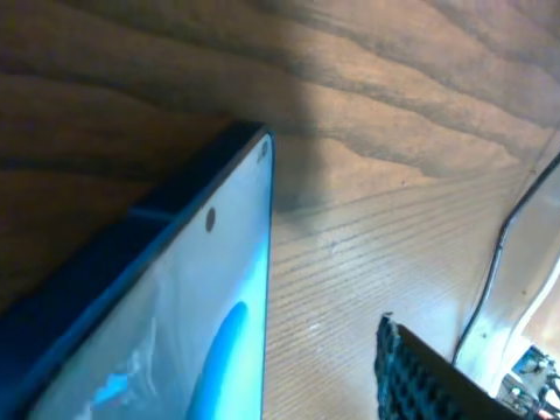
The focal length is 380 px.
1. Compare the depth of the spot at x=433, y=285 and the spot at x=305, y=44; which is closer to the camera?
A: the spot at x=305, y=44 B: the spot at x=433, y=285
A: the spot at x=305, y=44
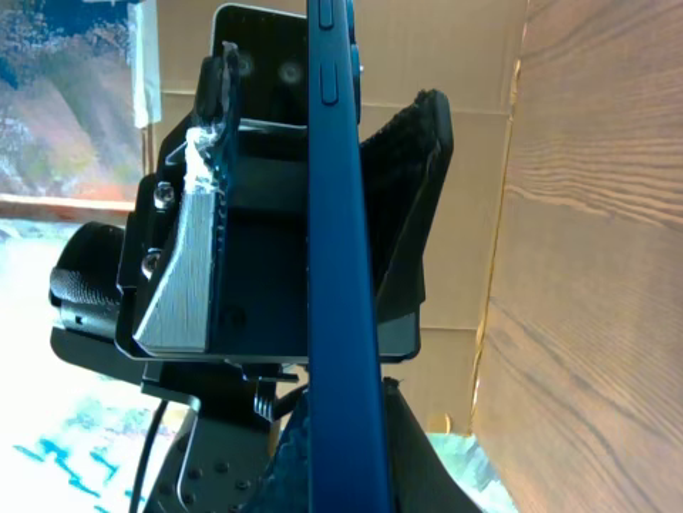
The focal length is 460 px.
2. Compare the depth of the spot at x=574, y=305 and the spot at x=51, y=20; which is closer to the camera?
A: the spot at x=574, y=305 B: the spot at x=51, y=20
A: the spot at x=574, y=305
